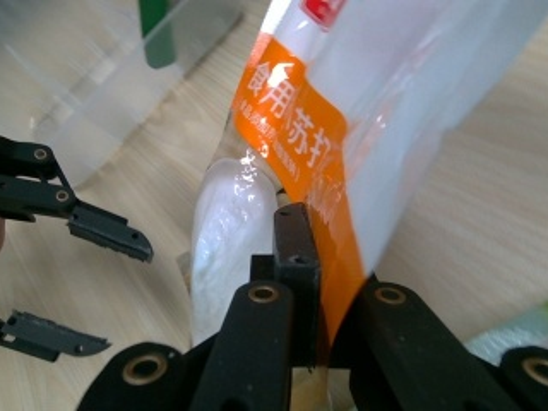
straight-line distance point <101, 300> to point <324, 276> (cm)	21.1
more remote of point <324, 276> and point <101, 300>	point <101, 300>
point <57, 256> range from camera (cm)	27.7
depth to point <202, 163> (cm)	26.2
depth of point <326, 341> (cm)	7.7
